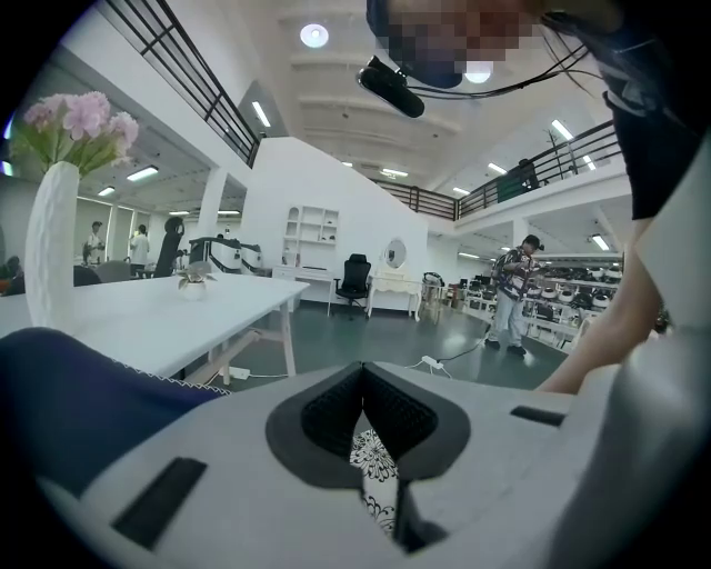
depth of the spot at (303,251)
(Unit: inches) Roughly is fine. approx. 118 inches
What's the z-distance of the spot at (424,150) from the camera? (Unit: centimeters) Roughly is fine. approx. 527 centimeters
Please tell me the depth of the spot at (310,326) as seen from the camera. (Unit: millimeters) approx. 2158 millimeters
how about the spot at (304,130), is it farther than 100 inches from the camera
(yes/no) yes
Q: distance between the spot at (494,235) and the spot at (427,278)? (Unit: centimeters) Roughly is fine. approx. 251 centimeters
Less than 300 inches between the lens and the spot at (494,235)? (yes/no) yes
